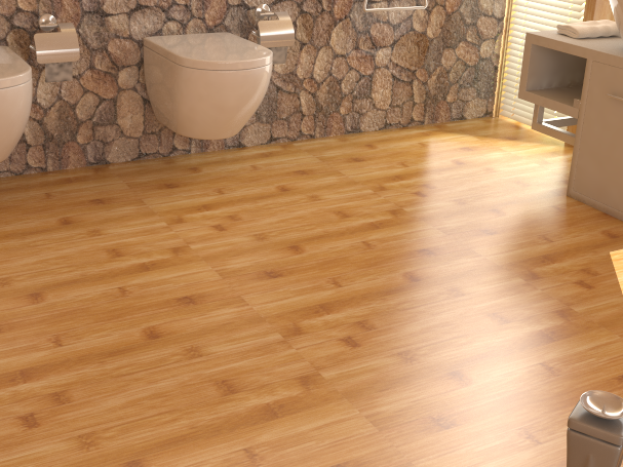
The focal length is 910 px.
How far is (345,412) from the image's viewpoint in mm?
2112

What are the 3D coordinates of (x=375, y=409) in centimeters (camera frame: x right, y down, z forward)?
(15, 40, 213)

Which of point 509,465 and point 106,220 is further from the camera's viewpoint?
point 106,220

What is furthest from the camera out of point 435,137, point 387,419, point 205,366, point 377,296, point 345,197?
point 435,137

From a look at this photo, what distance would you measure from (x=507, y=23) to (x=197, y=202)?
1.93 meters

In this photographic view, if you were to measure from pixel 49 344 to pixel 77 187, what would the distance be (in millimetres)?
1151

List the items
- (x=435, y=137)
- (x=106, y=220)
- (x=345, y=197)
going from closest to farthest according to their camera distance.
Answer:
(x=106, y=220)
(x=345, y=197)
(x=435, y=137)

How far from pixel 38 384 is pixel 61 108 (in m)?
1.53

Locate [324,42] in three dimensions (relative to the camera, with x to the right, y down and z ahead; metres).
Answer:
(0.06, -0.82, 3.86)

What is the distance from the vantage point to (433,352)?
2.38 m

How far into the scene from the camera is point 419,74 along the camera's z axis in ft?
13.7

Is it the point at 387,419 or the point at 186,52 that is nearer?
the point at 387,419

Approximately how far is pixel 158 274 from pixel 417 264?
0.80 metres

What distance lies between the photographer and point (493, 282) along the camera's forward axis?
278 centimetres

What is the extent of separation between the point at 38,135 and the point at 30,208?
0.38m

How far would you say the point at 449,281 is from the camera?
9.10ft

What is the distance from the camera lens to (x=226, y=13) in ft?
11.8

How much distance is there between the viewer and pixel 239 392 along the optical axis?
2.16 metres

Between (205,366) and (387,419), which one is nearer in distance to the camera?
(387,419)

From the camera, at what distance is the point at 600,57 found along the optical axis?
128 inches

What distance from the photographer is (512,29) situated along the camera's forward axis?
4321 millimetres

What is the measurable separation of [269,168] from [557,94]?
117 cm

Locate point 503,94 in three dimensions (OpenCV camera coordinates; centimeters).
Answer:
(94, -68, 446)
